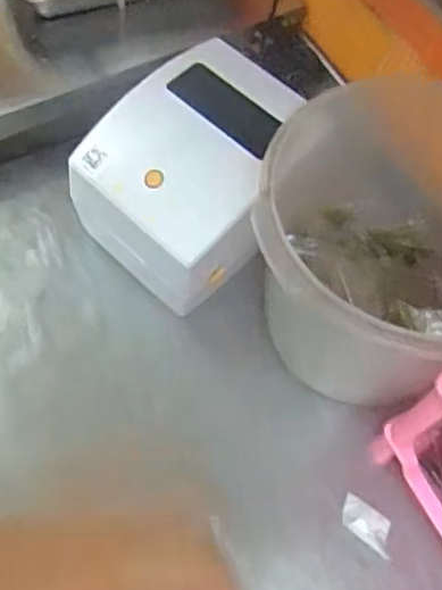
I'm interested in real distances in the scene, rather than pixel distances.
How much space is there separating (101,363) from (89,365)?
14 mm

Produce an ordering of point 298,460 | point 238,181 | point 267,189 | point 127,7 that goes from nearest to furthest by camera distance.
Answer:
point 267,189, point 238,181, point 298,460, point 127,7

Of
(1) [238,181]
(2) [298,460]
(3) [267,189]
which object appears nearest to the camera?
(3) [267,189]

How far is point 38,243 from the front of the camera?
71.5cm

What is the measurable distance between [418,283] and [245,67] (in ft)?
1.057

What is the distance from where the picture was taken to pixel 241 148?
0.590 metres

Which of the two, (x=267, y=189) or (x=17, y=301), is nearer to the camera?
(x=267, y=189)

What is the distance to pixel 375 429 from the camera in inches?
26.07

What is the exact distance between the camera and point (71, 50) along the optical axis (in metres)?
0.782

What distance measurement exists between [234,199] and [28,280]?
25.3 centimetres

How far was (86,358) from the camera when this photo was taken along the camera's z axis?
698 millimetres

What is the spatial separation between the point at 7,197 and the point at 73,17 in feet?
0.758

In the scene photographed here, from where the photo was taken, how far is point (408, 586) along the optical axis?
603 mm

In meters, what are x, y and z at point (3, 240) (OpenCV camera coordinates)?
(-0.246, -0.062, 0.717)

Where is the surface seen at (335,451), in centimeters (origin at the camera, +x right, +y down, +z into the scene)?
(11.0, 15.2, 66.4)

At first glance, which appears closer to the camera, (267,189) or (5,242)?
(267,189)

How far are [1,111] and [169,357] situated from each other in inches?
12.98

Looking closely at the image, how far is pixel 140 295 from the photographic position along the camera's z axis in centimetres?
71.2

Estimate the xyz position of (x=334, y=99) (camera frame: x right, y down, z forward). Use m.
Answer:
(0.097, -0.170, 0.562)

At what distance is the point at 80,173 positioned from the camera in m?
0.608

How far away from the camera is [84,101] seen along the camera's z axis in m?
0.718
